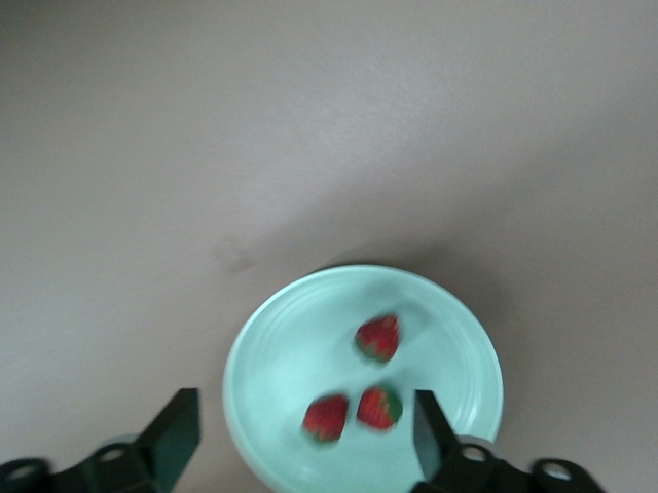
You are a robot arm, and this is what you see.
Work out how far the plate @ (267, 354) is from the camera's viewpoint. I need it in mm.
The distance from the camera to the plate @ (267, 354) is 298 mm.

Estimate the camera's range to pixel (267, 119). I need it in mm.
Pixel (267, 119) appears at a camera distance of 273 mm.

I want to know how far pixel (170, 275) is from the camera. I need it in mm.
The camera's distance to pixel (170, 275) comes out to 298 mm.

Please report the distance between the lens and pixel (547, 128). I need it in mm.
Along the camera's viewing axis, pixel (547, 128) is 264 mm out.

